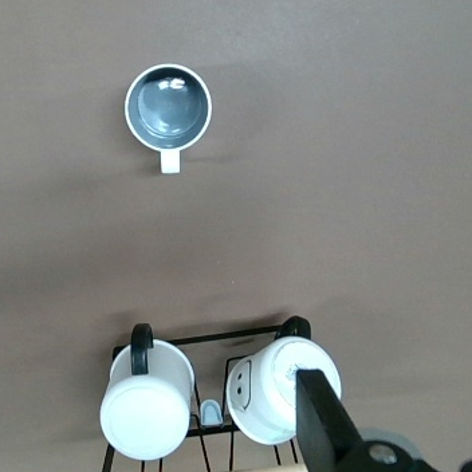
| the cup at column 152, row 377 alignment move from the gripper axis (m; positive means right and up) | [-0.011, -0.159] |
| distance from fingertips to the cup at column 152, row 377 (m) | 0.359 |
